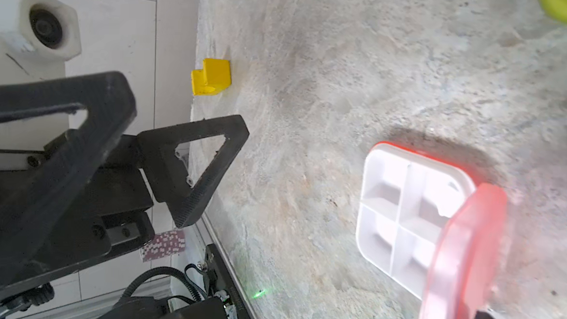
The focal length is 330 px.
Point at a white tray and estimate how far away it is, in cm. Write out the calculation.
Location: (415, 189)
Edges: (375, 264), (429, 157)
Size in pixels = sqrt((429 - 375)**2 + (264 - 157)**2) = 120 px
Actual size ~ 7.0 cm
Depth = focal length * actual size / size in pixels = 330 * 7.0 / 120 = 19.2 cm
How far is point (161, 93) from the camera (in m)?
0.56
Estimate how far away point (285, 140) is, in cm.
29.8
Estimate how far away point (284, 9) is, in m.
0.28
